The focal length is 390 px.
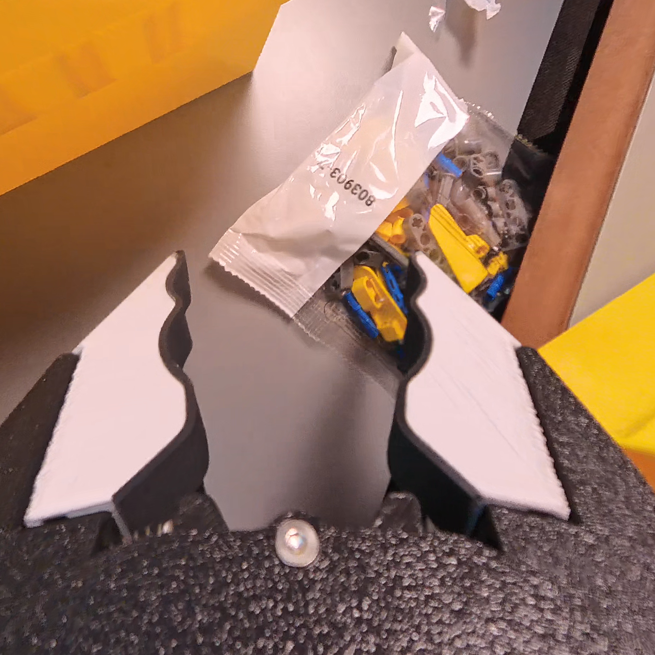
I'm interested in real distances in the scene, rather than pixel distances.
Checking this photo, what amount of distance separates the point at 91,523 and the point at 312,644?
0.035 metres

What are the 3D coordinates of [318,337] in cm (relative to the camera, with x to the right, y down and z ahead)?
(-0.6, 0.3, 18.1)

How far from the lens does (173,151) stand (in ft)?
0.505

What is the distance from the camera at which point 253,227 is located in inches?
6.16

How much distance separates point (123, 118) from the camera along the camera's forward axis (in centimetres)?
13.0

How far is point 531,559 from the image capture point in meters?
0.059

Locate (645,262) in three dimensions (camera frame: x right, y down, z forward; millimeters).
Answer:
(116, -25, 152)

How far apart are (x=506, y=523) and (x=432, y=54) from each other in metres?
0.204

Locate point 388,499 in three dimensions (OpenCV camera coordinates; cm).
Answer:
(0.9, 2.6, 6.4)

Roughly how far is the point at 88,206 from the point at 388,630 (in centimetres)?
16.6

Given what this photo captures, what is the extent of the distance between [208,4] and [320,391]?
148 mm

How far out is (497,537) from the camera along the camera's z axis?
0.062 meters

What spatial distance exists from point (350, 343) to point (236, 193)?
0.281ft

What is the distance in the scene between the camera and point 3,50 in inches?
2.60

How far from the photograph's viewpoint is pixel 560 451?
0.241 ft

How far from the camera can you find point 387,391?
0.194m

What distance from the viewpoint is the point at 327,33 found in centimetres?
16.7

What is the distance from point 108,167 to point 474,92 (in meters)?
0.177
